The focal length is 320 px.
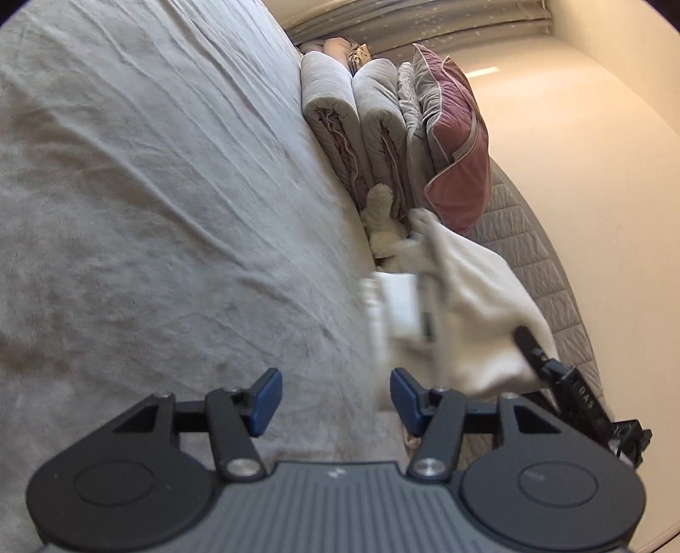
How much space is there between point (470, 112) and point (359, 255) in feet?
1.77

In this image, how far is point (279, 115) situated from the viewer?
51.6cm

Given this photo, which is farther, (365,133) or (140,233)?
(365,133)

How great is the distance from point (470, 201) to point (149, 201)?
33.80 inches

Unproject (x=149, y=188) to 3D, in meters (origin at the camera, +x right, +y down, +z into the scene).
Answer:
(-0.123, -0.073, 0.176)

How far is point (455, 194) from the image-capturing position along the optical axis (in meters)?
0.80

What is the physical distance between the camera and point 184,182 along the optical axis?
0.703ft

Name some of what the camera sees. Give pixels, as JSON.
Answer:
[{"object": "cream garment", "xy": [472, 315]}]

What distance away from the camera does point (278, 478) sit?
5.5 centimetres

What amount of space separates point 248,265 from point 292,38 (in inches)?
91.88

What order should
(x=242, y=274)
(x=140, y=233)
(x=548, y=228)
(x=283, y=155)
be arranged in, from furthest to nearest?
(x=548, y=228)
(x=283, y=155)
(x=242, y=274)
(x=140, y=233)

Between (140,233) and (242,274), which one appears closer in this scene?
(140,233)

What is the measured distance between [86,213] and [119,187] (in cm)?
3.3

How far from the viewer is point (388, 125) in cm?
74.9

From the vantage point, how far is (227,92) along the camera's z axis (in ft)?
1.11

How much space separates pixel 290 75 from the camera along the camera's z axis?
78.8 centimetres

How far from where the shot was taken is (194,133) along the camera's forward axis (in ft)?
0.80

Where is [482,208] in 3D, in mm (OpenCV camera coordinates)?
(448, -277, 871)
